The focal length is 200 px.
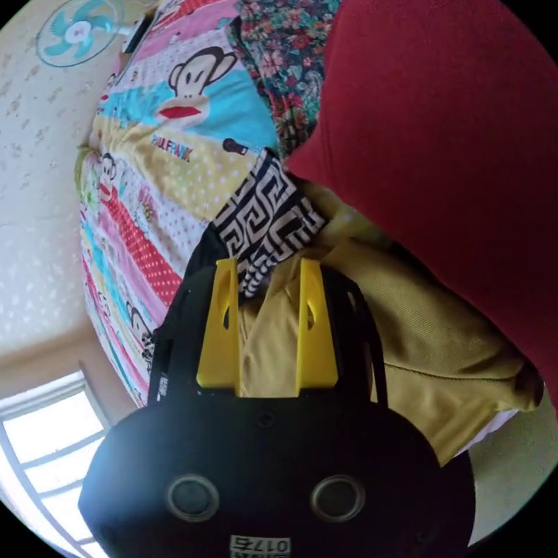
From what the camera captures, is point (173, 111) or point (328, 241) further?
point (173, 111)

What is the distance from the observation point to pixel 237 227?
23.3 centimetres

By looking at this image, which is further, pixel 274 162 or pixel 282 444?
pixel 274 162

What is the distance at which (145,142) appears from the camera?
30.6 centimetres

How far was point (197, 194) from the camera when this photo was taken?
10.14 inches

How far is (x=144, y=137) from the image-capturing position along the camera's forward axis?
30.7 centimetres

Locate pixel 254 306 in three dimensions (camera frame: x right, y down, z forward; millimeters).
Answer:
(-26, 31, 217)

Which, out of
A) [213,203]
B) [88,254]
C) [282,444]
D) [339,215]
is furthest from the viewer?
[88,254]

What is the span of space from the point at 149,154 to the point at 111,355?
124.5cm

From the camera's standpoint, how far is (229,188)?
0.229m

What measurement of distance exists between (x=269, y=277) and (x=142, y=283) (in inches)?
15.04

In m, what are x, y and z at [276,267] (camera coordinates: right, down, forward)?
(-0.003, -0.011, 0.194)

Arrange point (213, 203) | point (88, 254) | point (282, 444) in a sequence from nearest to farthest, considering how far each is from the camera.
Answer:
point (282, 444) → point (213, 203) → point (88, 254)

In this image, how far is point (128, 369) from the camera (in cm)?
74.2

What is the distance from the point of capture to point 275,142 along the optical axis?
0.187 metres

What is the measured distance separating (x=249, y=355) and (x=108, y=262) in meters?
0.707

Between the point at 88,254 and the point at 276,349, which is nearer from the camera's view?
the point at 276,349

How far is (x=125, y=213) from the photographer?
40.0 centimetres

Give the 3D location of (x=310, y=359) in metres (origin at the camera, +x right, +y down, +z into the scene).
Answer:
(0.012, 0.029, 0.070)

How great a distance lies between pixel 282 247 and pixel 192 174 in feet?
0.639

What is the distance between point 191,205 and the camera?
267 mm

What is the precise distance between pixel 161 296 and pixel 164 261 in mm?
86

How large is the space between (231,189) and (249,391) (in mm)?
261
